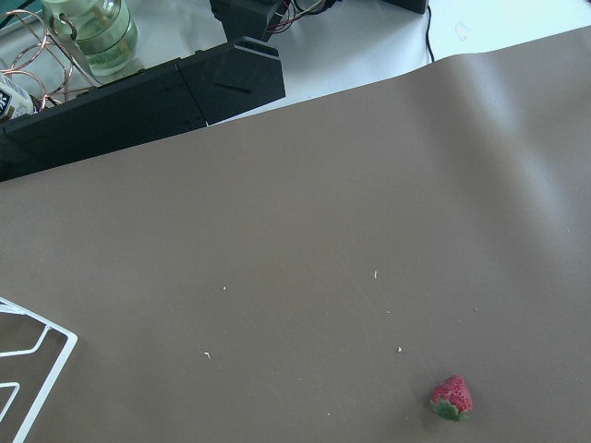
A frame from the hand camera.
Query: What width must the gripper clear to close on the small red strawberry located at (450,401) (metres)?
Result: Something like 0.034 metres.
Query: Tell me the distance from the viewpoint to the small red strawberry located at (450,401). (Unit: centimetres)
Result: Maybe 35.1 centimetres.
